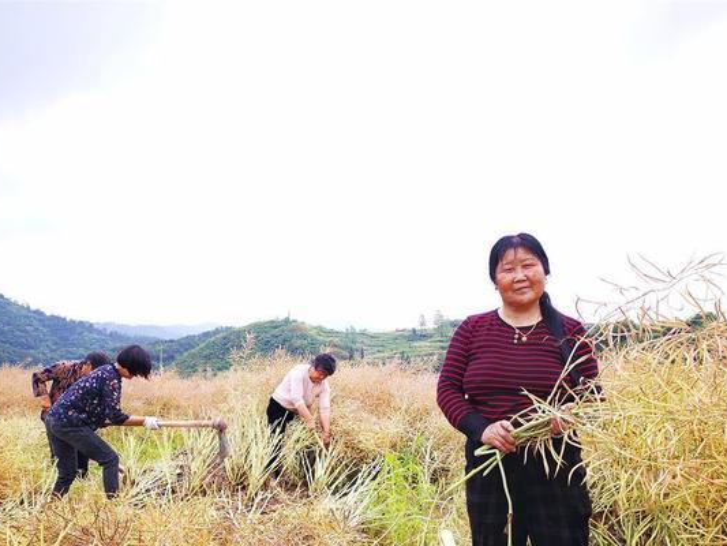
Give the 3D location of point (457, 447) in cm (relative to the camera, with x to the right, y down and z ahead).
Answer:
(82, 151, 453)

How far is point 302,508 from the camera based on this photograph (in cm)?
290

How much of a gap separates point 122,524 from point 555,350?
1.82 m

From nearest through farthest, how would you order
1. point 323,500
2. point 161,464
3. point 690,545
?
point 690,545
point 323,500
point 161,464

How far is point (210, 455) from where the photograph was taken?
14.3ft

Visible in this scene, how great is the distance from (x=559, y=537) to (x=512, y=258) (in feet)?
2.89

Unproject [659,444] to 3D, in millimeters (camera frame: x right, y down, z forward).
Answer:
(819, 474, 1436)

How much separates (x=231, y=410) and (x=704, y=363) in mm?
4773

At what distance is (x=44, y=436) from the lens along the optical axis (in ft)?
18.4

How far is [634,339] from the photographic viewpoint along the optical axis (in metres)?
1.62

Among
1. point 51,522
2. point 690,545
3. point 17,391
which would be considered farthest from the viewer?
point 17,391

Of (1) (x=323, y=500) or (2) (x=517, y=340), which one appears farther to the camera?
(1) (x=323, y=500)

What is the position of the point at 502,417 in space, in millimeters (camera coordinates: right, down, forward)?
(439, 455, 1644)

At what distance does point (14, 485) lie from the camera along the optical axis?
355cm

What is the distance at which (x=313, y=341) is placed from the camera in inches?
752

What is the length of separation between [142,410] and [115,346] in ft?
118

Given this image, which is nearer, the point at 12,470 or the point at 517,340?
the point at 517,340

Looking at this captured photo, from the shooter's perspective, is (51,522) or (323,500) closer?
(51,522)

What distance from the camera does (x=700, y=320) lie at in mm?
1592

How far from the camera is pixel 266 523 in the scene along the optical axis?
2608 millimetres

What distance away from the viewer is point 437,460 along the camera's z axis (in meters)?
4.29

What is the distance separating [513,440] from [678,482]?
1.43ft

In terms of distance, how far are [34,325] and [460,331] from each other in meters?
52.4
